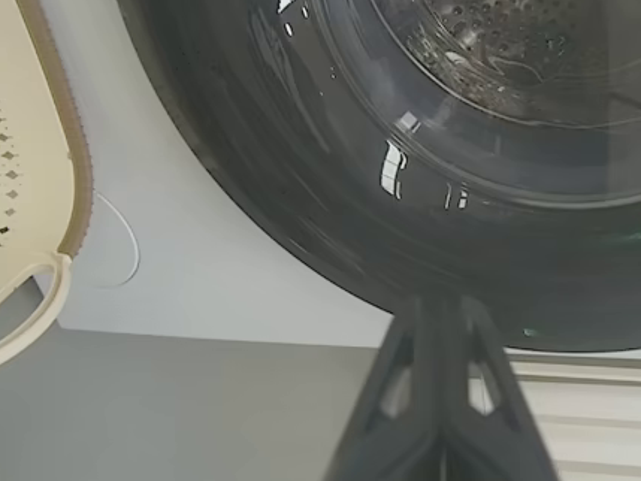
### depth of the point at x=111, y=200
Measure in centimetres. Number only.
55.7

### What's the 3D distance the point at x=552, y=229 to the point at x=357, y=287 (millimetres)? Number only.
127

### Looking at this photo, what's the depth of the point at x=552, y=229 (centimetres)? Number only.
42.2

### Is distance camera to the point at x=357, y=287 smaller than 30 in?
Yes

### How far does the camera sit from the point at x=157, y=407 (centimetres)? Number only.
86.0

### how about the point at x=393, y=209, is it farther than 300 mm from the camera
Yes

